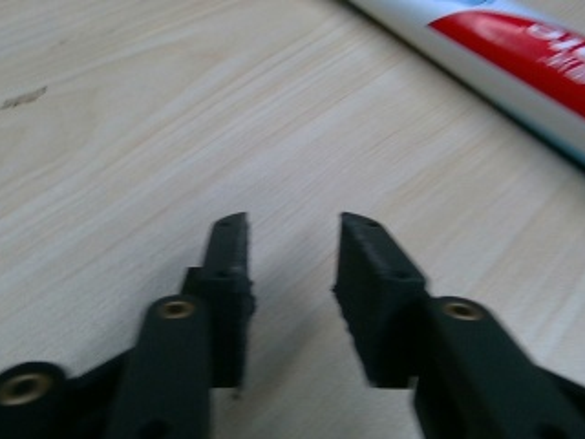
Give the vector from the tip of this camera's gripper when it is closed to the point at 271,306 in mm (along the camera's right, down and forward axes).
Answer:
(-7, 19, 8)

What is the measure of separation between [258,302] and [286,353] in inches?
0.67

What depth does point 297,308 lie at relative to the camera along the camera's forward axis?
122mm

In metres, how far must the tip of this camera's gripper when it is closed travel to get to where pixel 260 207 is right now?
0.028

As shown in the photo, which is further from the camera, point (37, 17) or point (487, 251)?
point (37, 17)

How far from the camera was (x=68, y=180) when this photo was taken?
0.429 ft

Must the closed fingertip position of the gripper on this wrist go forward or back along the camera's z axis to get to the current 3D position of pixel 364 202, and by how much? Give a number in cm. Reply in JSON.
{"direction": "forward", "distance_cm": 3.0}

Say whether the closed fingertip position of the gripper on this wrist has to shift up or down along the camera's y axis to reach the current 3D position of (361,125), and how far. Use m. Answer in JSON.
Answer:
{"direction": "up", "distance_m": 0.045}

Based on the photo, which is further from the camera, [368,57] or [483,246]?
[368,57]

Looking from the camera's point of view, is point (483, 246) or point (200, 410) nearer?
point (200, 410)

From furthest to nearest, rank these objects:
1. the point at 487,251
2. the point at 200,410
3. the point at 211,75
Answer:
the point at 211,75, the point at 487,251, the point at 200,410

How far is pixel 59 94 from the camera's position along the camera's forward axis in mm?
147

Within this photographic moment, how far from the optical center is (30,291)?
4.39 inches

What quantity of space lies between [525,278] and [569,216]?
35mm

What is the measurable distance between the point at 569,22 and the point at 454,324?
222mm

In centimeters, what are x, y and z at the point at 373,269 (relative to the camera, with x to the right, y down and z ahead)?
(1.5, 1.0, 7.8)

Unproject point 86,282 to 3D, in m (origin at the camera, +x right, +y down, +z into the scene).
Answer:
(-0.063, 0.019, 0.116)

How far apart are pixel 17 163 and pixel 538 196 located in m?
0.190

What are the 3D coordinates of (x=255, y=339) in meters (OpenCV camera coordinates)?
(-0.011, 0.035, 0.116)

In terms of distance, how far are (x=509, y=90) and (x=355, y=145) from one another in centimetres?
6.5

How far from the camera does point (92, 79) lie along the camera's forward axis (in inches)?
6.04

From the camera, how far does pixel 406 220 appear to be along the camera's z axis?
0.143 meters

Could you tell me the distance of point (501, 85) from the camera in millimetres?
163

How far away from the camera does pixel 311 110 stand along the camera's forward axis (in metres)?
0.162

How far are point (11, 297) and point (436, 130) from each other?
162 mm

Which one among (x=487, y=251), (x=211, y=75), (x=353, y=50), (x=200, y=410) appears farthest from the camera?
(x=353, y=50)

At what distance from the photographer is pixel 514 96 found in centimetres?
16.2
